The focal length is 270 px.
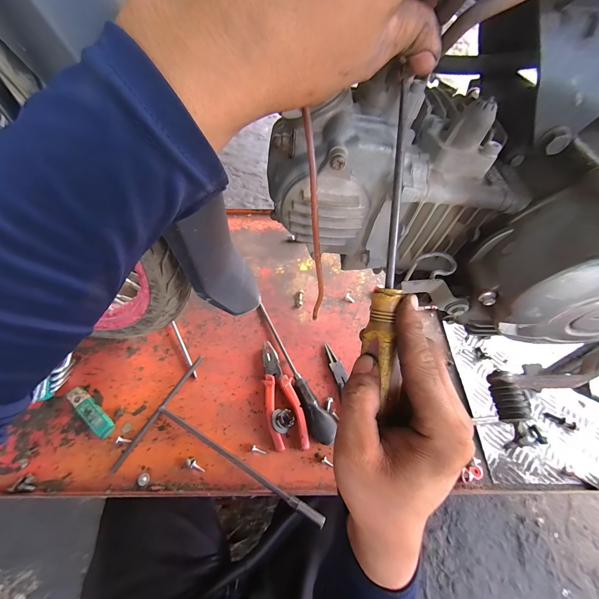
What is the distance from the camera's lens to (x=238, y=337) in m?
0.510

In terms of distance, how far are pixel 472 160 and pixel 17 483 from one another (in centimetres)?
64.7

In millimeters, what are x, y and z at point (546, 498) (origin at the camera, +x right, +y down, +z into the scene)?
(663, 535, 729)

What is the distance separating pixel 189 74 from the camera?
9.6cm

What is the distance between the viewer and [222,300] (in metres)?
0.306

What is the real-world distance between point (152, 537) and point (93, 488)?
133 millimetres

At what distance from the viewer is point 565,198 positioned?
18.1cm

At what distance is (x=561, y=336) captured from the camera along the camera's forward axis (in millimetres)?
211

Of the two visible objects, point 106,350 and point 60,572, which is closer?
point 106,350

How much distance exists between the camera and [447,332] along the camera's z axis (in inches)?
20.65

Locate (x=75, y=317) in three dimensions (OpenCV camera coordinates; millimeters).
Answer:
(-118, 9, 143)

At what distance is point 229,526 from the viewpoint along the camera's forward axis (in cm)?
68.8

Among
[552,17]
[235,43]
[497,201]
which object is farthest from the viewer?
[497,201]

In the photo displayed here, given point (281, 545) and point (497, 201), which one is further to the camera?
point (281, 545)

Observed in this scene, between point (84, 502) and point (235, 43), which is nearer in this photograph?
point (235, 43)

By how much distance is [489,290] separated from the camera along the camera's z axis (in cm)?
21.3

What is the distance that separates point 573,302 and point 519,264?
39 millimetres

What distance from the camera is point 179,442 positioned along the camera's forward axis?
0.414m

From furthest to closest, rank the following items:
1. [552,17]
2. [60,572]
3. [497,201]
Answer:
1. [60,572]
2. [497,201]
3. [552,17]

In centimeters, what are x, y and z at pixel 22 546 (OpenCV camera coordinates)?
(-65.9, 58.9, 64.6)

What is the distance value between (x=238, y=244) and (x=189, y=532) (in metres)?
0.551

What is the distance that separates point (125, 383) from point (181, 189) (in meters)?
0.458

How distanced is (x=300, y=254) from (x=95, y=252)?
0.518m
